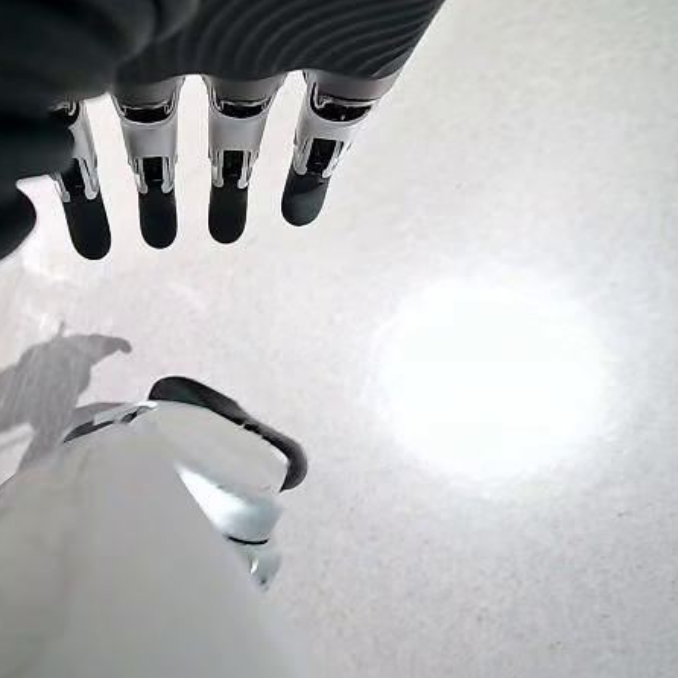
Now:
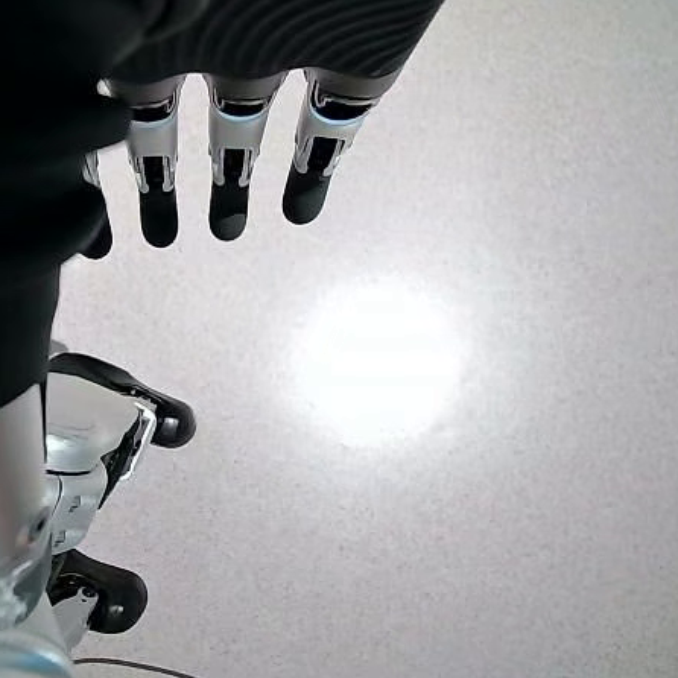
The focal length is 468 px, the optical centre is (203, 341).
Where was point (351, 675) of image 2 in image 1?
out of view
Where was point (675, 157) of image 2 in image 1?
out of view
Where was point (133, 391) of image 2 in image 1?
[242, 425]
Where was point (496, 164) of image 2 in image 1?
[677, 168]
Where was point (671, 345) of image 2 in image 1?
out of view
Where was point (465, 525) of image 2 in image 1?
[639, 603]
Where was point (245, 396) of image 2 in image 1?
[364, 436]
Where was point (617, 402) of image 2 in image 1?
out of view
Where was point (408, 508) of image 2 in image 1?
[564, 578]
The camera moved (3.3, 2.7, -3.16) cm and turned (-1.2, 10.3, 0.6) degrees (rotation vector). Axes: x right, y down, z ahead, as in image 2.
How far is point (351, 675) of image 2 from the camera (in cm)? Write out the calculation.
Same point in image 1: out of view, so can't triangulate
Estimated depth ≈ 59.1 cm
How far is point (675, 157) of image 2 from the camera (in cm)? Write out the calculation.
Same point in image 1: out of view, so can't triangulate
Estimated depth ≈ 64.4 cm
